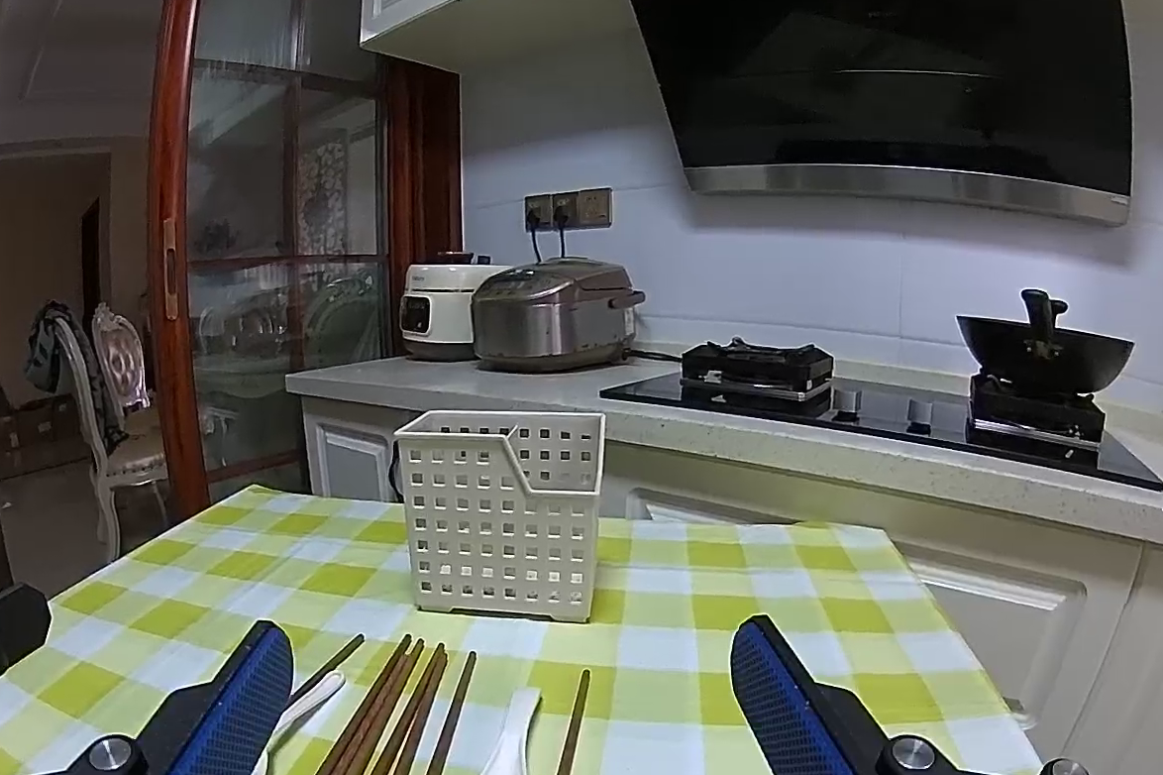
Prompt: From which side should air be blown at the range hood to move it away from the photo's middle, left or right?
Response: left

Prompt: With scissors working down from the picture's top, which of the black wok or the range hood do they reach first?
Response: the range hood

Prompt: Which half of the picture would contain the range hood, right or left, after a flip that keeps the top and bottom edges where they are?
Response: left

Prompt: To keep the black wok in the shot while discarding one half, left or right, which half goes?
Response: left

